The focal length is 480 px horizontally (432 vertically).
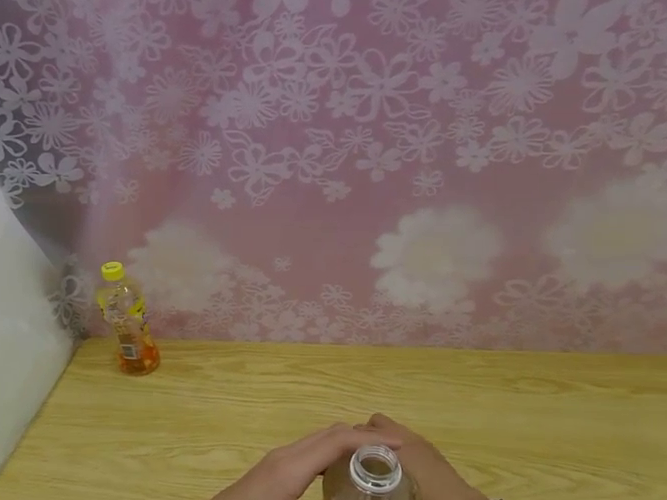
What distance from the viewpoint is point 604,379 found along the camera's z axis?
31.05 inches

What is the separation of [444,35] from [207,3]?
0.254 meters

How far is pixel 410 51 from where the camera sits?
566 mm

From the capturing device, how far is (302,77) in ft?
1.864

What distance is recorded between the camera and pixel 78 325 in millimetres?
776

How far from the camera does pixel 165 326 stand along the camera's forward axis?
792 mm

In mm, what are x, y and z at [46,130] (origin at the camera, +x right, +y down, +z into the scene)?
(-358, -169, 558)

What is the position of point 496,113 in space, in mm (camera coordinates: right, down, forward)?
(181, -173, 619)

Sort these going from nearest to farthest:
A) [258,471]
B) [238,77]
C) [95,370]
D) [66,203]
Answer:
[258,471], [238,77], [66,203], [95,370]

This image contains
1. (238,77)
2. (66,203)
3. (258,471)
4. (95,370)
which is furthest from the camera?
(95,370)

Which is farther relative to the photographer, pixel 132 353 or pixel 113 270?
pixel 132 353

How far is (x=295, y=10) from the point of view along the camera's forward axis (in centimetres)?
53.5

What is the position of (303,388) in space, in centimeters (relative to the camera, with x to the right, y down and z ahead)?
(-4.6, 23.5, 73.0)

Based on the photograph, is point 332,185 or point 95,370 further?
point 95,370

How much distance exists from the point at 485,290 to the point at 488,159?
22.8 cm

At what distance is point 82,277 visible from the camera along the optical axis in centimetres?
72.3

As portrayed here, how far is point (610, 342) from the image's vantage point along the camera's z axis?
0.833 metres

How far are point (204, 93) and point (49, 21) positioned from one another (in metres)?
0.188

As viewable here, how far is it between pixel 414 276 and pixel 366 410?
0.229 m

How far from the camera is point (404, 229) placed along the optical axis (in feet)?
2.322

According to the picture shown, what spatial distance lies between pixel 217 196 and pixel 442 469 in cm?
45.0

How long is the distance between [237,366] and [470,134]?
49.5 centimetres
